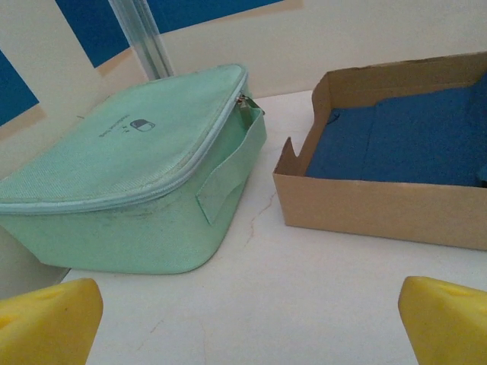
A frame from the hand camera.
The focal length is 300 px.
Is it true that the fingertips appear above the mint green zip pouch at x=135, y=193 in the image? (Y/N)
N.

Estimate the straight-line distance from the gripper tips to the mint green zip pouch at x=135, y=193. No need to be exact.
14cm.

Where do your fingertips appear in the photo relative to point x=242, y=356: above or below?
Above.

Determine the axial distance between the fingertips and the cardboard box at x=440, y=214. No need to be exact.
9cm.

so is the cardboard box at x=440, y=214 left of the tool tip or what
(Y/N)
N.

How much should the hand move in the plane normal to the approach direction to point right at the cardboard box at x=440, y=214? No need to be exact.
Right 12cm, then down 3cm.

